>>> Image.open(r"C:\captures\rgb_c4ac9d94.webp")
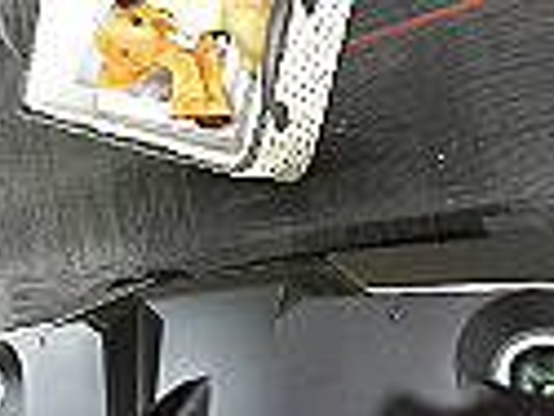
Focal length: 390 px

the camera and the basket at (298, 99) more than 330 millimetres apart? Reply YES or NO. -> YES
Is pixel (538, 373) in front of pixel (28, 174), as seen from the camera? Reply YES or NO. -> YES
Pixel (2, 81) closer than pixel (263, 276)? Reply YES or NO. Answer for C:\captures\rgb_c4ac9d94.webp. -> NO
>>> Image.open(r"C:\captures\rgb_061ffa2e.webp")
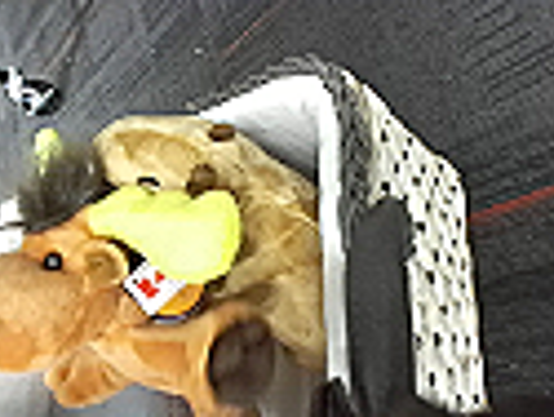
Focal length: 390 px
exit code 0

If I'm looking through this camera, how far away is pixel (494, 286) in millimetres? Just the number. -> 335
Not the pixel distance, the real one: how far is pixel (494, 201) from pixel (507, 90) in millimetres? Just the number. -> 99
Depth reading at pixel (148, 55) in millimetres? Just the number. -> 673
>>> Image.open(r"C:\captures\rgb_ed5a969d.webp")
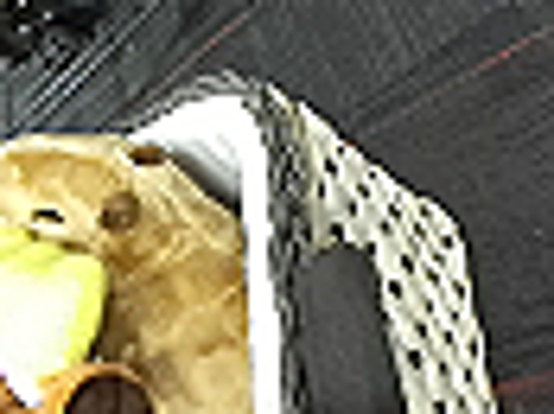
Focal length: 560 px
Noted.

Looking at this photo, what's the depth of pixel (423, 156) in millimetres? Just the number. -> 669
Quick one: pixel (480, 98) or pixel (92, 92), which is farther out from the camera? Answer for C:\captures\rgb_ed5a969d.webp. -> pixel (92, 92)
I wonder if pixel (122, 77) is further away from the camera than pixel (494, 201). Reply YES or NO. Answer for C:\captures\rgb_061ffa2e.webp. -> YES
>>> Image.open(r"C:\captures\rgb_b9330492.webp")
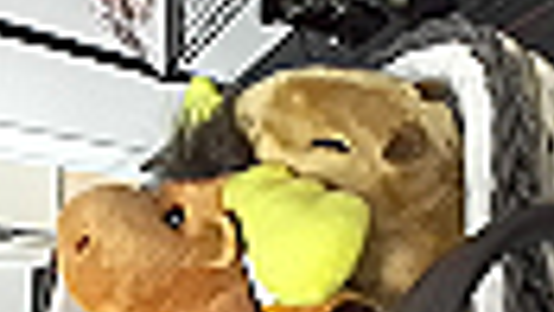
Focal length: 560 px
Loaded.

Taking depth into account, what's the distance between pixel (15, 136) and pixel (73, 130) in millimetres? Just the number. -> 198
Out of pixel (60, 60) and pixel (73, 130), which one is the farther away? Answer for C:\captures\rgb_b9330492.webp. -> pixel (73, 130)
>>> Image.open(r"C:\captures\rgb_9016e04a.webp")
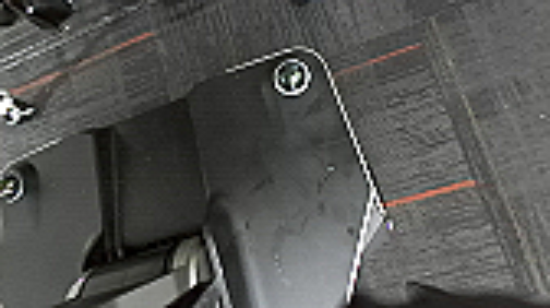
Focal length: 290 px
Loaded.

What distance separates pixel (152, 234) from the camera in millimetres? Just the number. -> 465
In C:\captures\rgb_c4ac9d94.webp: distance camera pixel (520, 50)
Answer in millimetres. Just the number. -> 457
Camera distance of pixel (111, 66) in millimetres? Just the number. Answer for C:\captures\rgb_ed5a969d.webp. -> 1117
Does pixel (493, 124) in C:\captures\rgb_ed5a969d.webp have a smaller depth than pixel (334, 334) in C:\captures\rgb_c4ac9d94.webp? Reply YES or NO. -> NO
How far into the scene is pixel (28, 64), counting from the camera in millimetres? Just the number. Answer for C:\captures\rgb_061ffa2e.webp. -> 980
